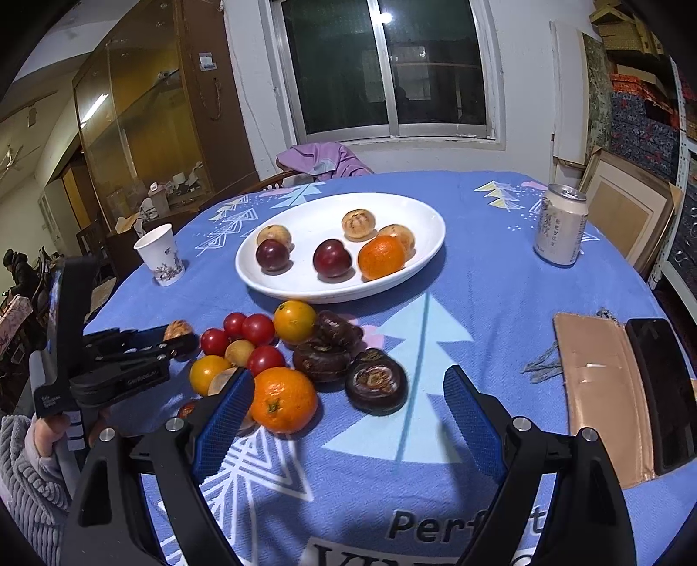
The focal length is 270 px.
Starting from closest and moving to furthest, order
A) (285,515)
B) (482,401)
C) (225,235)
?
(482,401) → (285,515) → (225,235)

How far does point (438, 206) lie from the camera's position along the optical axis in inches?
16.23

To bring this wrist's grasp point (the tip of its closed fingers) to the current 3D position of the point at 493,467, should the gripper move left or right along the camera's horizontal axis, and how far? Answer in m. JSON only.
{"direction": "right", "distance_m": 0.044}

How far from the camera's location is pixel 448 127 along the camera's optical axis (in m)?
1.141

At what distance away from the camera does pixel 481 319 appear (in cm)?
21.8

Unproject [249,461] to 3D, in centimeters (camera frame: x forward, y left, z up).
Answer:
(15.1, 6.9, -11.4)

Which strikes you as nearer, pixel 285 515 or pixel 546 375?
pixel 285 515

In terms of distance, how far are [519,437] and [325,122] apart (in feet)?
5.323

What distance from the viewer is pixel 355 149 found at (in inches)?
49.50

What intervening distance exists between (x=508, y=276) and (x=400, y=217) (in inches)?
6.76

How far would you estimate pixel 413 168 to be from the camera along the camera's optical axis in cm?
124.6

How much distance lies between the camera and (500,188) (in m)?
0.433

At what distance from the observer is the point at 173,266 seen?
0.355 meters

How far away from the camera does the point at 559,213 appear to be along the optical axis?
0.220 m

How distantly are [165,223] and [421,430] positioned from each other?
4.548 ft

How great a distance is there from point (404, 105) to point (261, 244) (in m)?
1.312

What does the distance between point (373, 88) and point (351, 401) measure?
150.5 centimetres

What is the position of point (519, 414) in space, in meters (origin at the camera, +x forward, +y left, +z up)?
(0.144, -0.116, -0.080)

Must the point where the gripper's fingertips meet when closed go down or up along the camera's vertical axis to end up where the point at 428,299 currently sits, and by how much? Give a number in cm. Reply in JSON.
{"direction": "up", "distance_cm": 3.5}

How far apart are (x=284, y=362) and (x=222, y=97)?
1.435m

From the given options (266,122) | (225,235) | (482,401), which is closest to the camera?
(482,401)

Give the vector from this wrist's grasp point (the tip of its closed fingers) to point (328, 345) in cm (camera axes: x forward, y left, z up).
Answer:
(6.7, 1.7, 0.1)

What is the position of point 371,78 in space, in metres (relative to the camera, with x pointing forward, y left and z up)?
(1.065, -0.114, 1.152)

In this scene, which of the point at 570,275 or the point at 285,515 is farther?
the point at 570,275

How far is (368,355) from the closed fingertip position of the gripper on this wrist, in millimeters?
57

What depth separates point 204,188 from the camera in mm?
1146

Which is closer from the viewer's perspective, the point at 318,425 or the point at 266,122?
the point at 318,425
